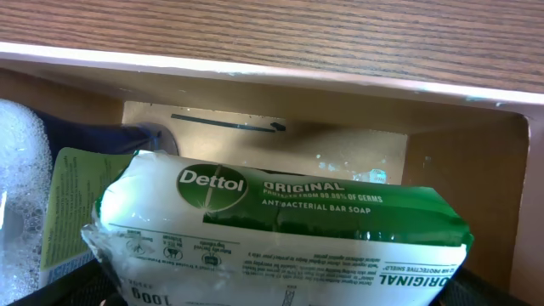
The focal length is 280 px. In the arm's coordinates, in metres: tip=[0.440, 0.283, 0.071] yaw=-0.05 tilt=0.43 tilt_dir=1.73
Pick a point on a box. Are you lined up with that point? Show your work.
Box: pixel (478, 144)
Spot straight below the gripper: (268, 253)
Gap right in the picture ≈ 0.071 m
Gap up in the picture ≈ 0.038 m
Picture right, in the arm's axes = (cos(yaw), sin(yaw)) = (cos(-0.05), sin(-0.05)) = (0.999, -0.050)
Picture up, in the arm's axes = (-sin(yaw), cos(yaw)) = (0.050, 0.999)
Move = gap right × picture right + gap up × picture up = 0.071 × (0.999, -0.050) + 0.038 × (0.050, 0.999) = (0.073, 0.034) m
New position = tip + move = (0.440, 0.283) + (0.073, 0.034) = (0.513, 0.317) m
Length of the move = √(0.073² + 0.034²) = 0.081 m
Lined up (within 0.02 m)? 0.081 ≥ 0.02, so no
